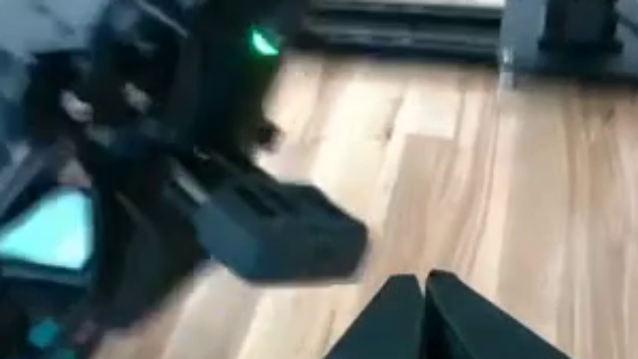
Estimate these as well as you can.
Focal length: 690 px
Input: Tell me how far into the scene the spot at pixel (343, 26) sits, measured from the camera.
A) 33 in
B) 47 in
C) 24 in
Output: C) 24 in
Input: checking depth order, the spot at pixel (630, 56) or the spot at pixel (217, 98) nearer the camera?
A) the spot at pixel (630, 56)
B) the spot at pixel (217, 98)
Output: B) the spot at pixel (217, 98)
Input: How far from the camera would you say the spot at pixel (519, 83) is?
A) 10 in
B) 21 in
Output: B) 21 in
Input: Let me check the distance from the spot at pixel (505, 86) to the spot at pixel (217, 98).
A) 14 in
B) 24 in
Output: A) 14 in
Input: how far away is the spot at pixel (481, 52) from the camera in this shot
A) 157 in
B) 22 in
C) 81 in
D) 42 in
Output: B) 22 in
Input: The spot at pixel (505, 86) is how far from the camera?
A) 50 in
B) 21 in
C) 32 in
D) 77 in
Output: B) 21 in
